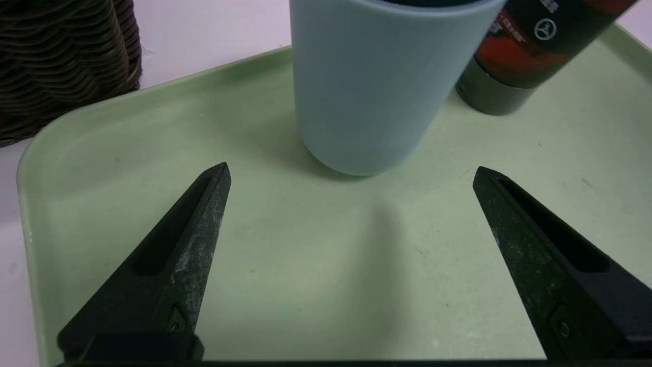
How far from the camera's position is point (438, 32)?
0.286 ft

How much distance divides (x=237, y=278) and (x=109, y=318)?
0.293 feet

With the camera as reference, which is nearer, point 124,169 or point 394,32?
point 394,32

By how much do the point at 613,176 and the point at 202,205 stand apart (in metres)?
0.230

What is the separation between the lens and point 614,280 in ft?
0.239

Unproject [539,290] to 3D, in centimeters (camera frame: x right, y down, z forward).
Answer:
(5.7, 2.8, 8.6)

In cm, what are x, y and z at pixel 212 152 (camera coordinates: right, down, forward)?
(-6.2, -1.8, 18.2)

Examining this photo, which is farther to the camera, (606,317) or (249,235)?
(249,235)

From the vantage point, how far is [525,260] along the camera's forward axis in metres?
0.093

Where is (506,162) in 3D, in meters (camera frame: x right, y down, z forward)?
(0.107, -0.014, 0.193)

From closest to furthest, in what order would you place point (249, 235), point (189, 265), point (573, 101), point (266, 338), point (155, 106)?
point (189, 265)
point (266, 338)
point (249, 235)
point (155, 106)
point (573, 101)

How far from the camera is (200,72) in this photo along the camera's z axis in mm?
193

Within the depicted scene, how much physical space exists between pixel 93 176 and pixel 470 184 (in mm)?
203

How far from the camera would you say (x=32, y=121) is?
16.9 cm

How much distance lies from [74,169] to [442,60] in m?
0.183

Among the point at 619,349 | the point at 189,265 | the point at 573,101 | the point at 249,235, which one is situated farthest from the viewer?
the point at 573,101

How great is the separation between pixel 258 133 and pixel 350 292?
0.101 m

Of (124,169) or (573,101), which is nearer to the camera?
(124,169)

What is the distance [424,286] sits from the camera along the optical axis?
156mm

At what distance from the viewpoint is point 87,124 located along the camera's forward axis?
175 mm

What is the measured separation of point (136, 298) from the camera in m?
0.068

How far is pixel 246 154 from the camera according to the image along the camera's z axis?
0.599 ft

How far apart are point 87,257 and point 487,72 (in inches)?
8.95
